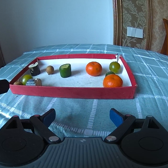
1. What's the as-the-crow-flies distance from the red tray located at 70,93 to the point at 79,131? Use a full sentence.
A string stretched from the red tray located at 70,93 to the point at 79,131 would measure 3 in.
2. Is the red tray located at 70,93 in excess of 5 in from the lens? Yes or no?
yes
3. Can you tell how far the point at 79,131 is from the camera? Use a full sentence.
The distance between the lens and the point at 79,131 is 6 in.
4. If I'm looking through this camera, how far away is the point at 105,73? Use a full sentence.
The scene depth at the point at 105,73 is 11 in.
5. Does the point at 71,44 lie farther from the camera than the point at 29,33? Yes or no?
no
6. From where this photo was taken, how far away is the point at 16,63? Use a full sentence.
From where the picture was taken, the point at 16,63 is about 18 in away.
7. What is the direct line distance between the point at 71,44 and the point at 113,129? Use a full sentence.
A straight line from the point at 71,44 to the point at 113,129 would be 24 in long.
8. i need the depth for the point at 149,36
Use a full sentence.
The z-distance from the camera to the point at 149,36 is 28 in.
